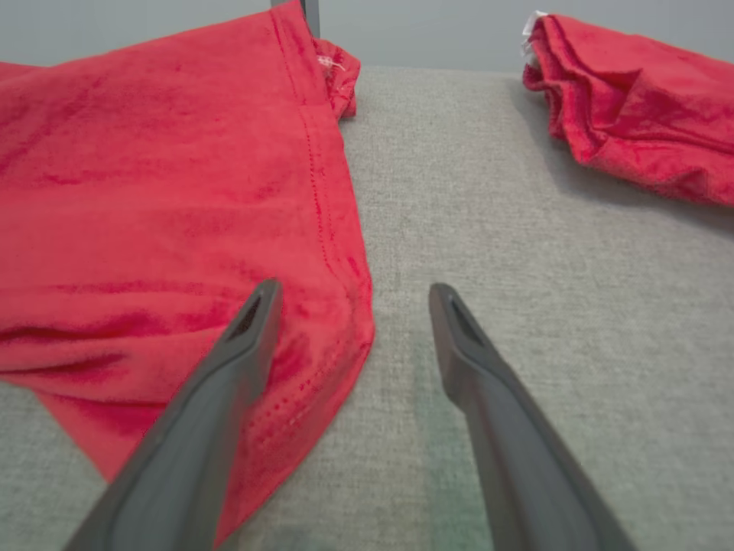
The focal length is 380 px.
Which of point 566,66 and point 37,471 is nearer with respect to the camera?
point 37,471

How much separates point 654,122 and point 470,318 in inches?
5.10

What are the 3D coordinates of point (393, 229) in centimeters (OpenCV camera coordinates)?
(1.0, -1.8, 14.5)

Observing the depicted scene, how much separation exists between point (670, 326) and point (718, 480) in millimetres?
48

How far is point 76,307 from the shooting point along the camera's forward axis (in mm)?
102

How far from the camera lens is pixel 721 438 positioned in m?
0.10

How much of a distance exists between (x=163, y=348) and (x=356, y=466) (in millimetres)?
59

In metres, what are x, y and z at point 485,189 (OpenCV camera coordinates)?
(0.053, -0.038, 0.165)

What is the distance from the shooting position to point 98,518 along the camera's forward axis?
49mm

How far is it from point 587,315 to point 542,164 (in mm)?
88

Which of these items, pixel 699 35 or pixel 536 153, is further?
pixel 699 35

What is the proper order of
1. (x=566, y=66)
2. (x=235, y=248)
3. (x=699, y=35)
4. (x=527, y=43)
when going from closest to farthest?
(x=235, y=248), (x=566, y=66), (x=527, y=43), (x=699, y=35)

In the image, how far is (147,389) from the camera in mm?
94

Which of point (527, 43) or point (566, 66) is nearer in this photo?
point (566, 66)

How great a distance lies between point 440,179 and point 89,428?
0.15 m

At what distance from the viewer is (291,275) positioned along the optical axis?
119 mm

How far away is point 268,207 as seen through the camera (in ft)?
0.44

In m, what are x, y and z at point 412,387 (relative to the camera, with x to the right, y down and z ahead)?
(0.013, 0.032, 0.106)

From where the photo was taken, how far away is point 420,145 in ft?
0.61

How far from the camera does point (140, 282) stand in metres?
0.11

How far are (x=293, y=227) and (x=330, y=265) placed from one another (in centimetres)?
2.1

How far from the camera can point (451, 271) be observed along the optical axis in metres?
0.13

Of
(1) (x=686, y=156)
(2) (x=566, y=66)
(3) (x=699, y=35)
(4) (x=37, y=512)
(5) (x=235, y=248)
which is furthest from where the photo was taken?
(3) (x=699, y=35)
